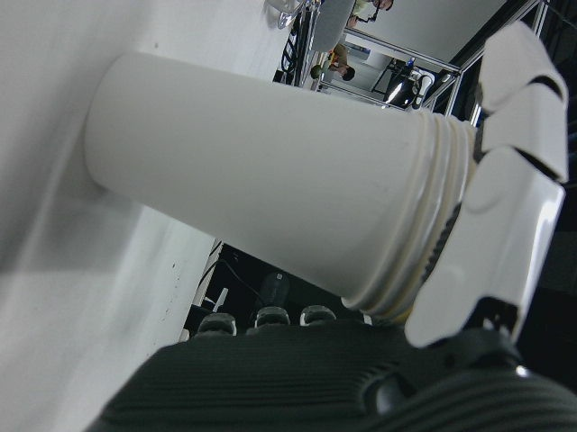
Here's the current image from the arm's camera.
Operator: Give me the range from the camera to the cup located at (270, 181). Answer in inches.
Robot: 5.6 in.
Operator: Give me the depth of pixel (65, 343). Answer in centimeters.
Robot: 19.3 cm.
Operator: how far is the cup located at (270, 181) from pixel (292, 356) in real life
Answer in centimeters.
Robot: 6.4 cm.
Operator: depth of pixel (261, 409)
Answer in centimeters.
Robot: 8.6 cm.
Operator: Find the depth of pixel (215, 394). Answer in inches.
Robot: 3.5 in.
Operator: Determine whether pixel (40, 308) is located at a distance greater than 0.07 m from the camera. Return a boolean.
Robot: True
